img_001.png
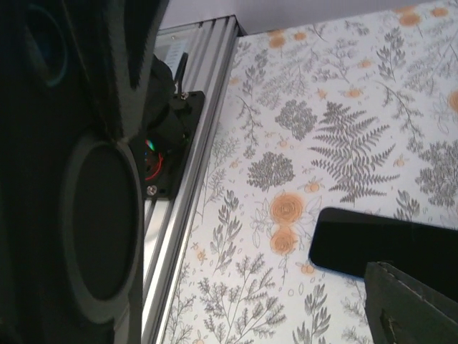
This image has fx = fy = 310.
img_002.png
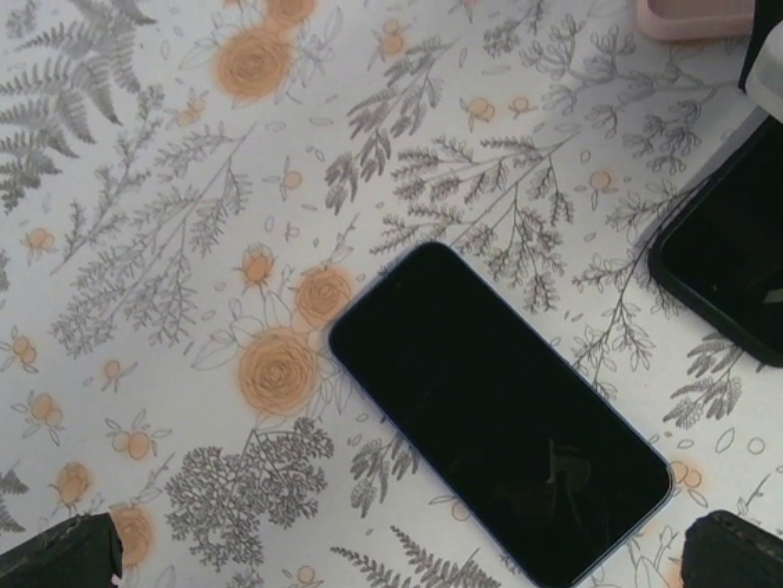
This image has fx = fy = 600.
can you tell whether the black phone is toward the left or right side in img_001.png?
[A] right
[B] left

[A] right

